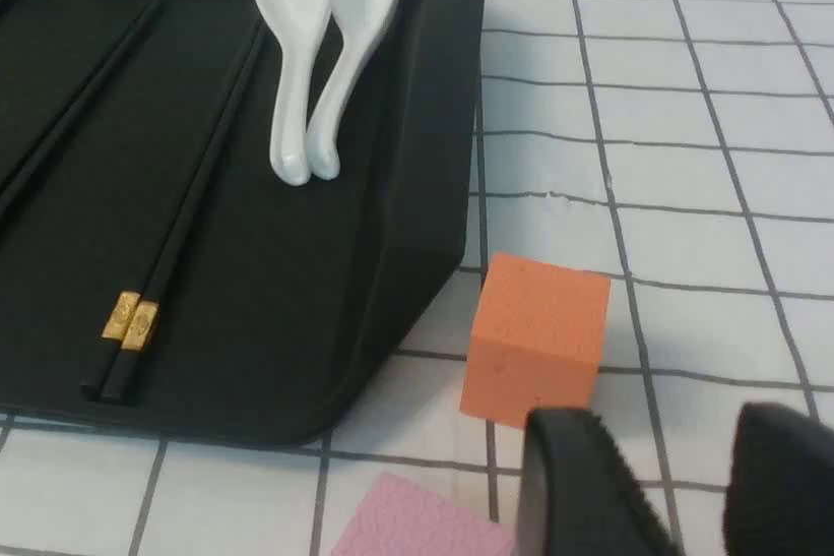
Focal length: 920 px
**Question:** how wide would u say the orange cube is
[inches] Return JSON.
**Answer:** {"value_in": 1.4}

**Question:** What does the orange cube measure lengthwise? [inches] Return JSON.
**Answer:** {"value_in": 1.9}

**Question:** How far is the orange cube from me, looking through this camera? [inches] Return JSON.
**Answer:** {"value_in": 10.0}

